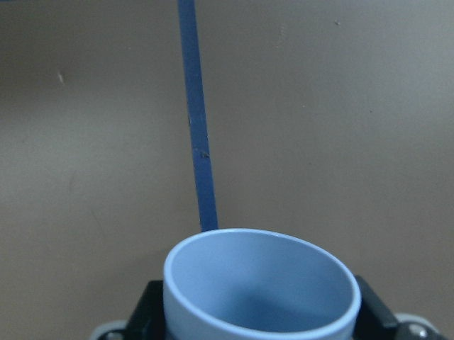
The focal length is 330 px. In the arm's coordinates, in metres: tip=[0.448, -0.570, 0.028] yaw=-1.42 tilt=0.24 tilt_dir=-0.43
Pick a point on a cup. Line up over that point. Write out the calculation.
Cup: at (238, 283)
Spot straight below the gripper: (249, 284)
Error right in the image ≈ -0.005 m
Error up in the image ≈ 0.001 m
Image right, in the arm's axes = (cos(yaw), sin(yaw)) = (cos(-1.42), sin(-1.42)) = (0.150, -0.989)
Image up, in the arm's axes = (-sin(yaw), cos(yaw)) = (0.989, 0.150)
Move = error right × image right + error up × image up = -0.005 × (0.150, -0.989) + 0.001 × (0.989, 0.150) = (0.000, 0.005) m
New position = tip + move = (0.448, -0.570) + (0.000, 0.005) = (0.448, -0.565) m
Length of the move = √(0.000² + 0.005²) = 0.005 m
Lined up before moving (within 0.02 m)? 0.005 < 0.02, so yes
